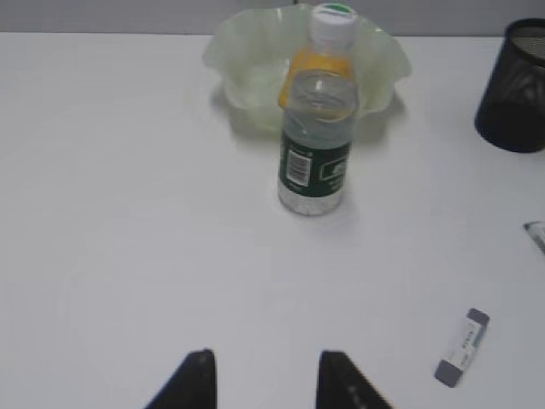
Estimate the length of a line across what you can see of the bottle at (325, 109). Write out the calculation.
Real size ≈ 5.6 cm
Endpoints: (283, 107), (356, 111)
Size in pixels = √((356 − 283)² + (111 − 107)²) = 73 px
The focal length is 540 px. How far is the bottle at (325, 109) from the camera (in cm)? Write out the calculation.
Distance = focal length × real size ÷ size in pixels = 540 × 5.6 ÷ 73 = 41.4 cm
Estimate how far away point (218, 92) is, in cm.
59.7
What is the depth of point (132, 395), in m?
0.363
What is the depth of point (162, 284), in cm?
42.4
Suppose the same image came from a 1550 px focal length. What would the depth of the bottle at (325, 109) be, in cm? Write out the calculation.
Distance = focal length × real size ÷ size in pixels = 1550 × 5.6 ÷ 73 = 118.9 cm
